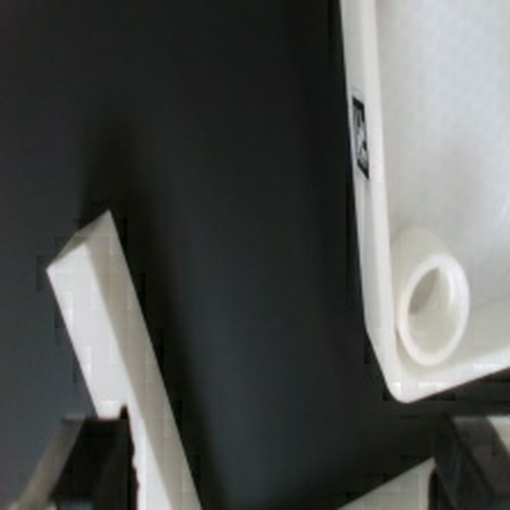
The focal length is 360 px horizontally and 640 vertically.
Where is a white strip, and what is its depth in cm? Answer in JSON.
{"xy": [92, 281], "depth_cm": 16.3}
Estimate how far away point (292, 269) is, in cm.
19.9
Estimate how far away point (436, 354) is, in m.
0.17
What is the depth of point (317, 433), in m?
0.22
